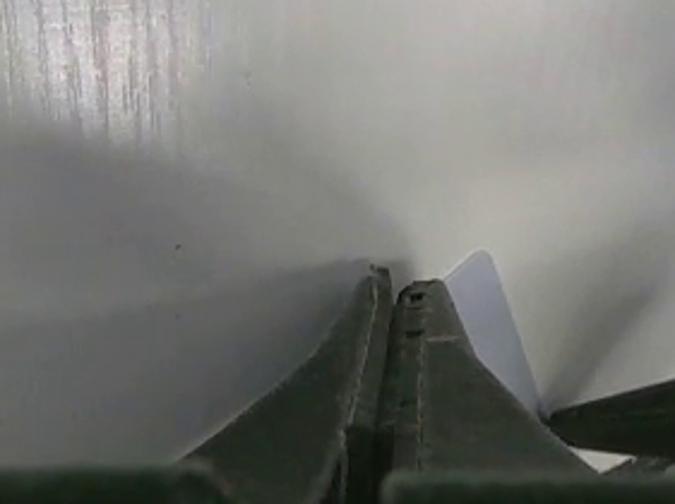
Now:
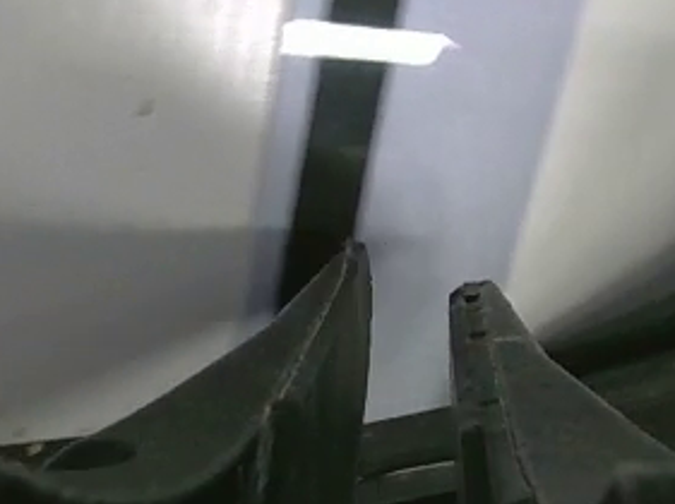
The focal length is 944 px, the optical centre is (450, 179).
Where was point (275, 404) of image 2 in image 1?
on the gripper
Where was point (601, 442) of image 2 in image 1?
on the gripper
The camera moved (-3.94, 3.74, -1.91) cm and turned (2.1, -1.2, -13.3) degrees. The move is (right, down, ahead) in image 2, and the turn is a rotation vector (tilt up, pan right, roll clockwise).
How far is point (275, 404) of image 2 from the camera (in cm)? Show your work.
Match in image 1: it moves with the camera, so can't triangulate
Depth ~ 9.2 cm
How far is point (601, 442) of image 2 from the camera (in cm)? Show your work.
Match in image 1: it moves with the camera, so can't triangulate
Depth ~ 8.1 cm
